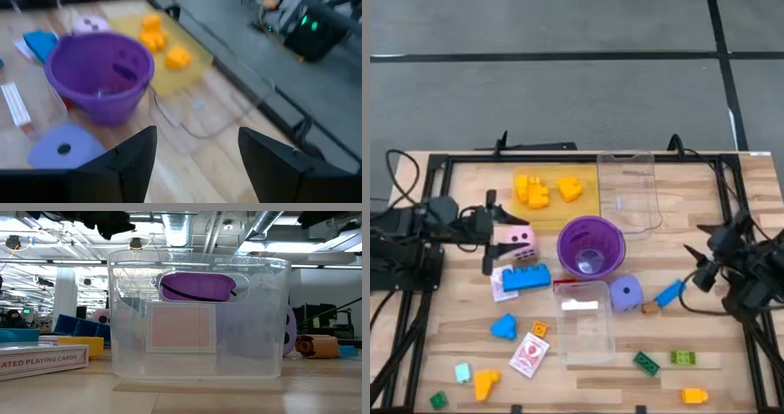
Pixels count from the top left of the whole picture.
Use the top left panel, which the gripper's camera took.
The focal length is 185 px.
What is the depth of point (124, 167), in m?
0.061
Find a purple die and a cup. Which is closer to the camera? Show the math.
Purple die: pixel (63, 147), depth ≈ 25.9 cm
Cup: pixel (102, 74), depth ≈ 39.8 cm
Compare the depths: 25.9 < 39.8
Answer: purple die
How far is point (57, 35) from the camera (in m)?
0.510
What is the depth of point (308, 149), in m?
0.441
